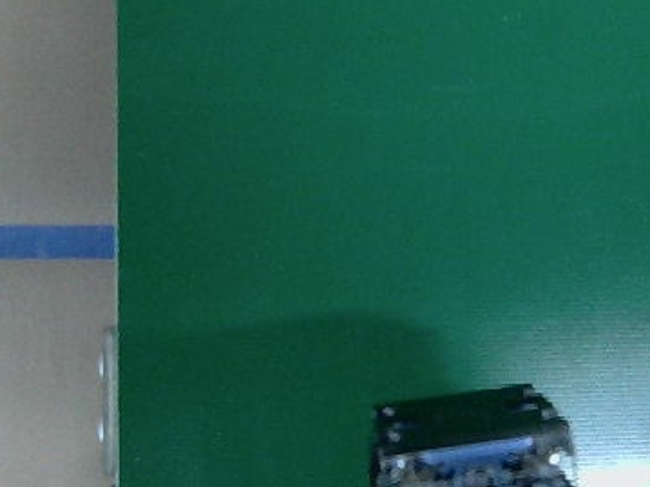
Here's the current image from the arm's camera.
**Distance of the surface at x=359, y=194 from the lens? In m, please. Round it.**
The camera is 0.19 m from the surface at x=359, y=194.

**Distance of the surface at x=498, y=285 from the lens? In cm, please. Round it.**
The camera is 19 cm from the surface at x=498, y=285.

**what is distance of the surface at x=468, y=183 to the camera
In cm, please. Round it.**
Looks like 19 cm.

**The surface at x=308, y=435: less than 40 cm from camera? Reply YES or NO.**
YES

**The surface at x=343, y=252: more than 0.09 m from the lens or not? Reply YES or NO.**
YES

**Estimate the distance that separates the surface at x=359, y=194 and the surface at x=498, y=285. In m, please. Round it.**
Best guess: 0.04 m.

